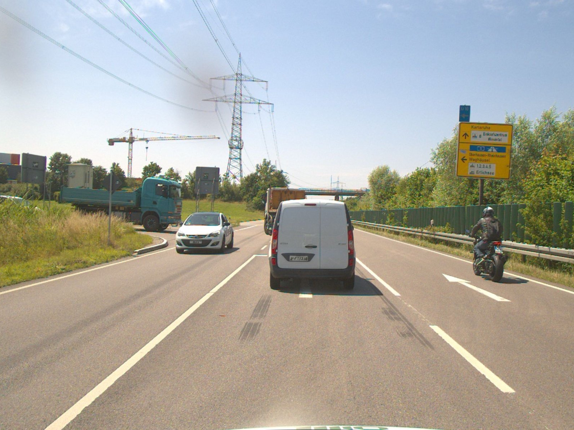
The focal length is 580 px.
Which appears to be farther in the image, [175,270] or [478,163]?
[478,163]

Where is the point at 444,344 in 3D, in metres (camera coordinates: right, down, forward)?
(1.93, 1.51, 7.02)

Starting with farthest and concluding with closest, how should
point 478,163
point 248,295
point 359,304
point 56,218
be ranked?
point 478,163, point 56,218, point 248,295, point 359,304

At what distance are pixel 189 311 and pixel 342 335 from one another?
9.00 feet

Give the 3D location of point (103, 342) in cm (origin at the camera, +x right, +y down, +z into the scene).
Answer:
(-210, 140, 674)

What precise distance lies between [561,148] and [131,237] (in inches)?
790

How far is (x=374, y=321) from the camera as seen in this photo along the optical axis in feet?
27.1

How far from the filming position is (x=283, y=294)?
35.5 ft

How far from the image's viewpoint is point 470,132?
27103 mm

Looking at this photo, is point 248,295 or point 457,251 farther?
point 457,251

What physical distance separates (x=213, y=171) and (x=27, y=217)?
3712 centimetres

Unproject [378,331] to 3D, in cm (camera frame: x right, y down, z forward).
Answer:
(121, 147, 760)

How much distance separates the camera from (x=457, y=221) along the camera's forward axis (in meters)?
25.8

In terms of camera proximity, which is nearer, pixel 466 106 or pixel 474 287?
pixel 474 287

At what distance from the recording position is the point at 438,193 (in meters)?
37.7

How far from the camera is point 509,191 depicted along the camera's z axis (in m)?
28.4

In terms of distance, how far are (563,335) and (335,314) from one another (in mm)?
3157

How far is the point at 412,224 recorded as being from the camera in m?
37.0

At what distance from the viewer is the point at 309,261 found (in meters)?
11.4

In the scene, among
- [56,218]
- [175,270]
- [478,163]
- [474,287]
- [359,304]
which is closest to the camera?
[359,304]

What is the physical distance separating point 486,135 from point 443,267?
485 inches

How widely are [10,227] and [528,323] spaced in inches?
596

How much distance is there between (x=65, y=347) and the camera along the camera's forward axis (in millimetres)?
6665
